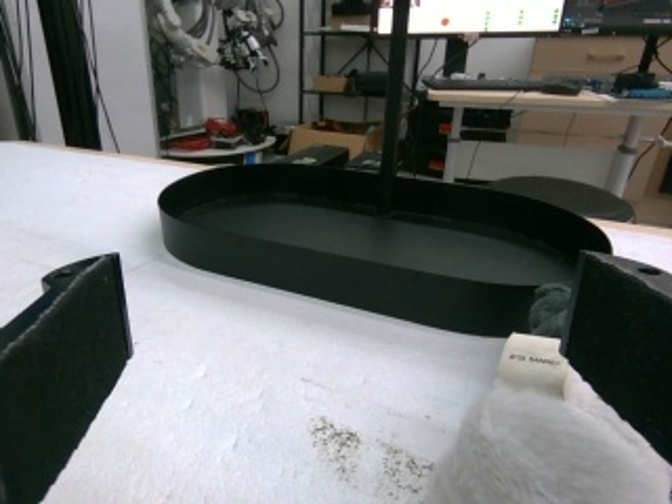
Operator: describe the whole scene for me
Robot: A black oval tray with a thin upright post sits on a white work surface, with two dark gripper jaws at the left and right edges. A fluffy white item with a fabric tag is at the lower right, and there are some dark specks on the surface. Behind it is a cluttered lab with shelving, a desk with monitors and some robotic equipment.
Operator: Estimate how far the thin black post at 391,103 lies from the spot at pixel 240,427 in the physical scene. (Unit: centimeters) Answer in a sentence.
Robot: The spot at pixel 240,427 and the thin black post at 391,103 are 24.3 cm apart.
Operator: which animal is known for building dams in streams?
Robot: The beaver
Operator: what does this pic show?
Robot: A gripper's view of a black oval tray and a fluffy white tagged item on a white table in a lab.
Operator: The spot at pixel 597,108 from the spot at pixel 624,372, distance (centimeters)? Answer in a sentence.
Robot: The vector from the spot at pixel 597,108 to the spot at pixel 624,372 has a length of 136.0 cm.
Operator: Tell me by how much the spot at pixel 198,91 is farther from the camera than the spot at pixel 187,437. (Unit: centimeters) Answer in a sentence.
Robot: In this image, the spot at pixel 198,91 is behind the spot at pixel 187,437 by roughly 198.3 cm.
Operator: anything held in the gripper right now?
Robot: No, nothing between the jaws
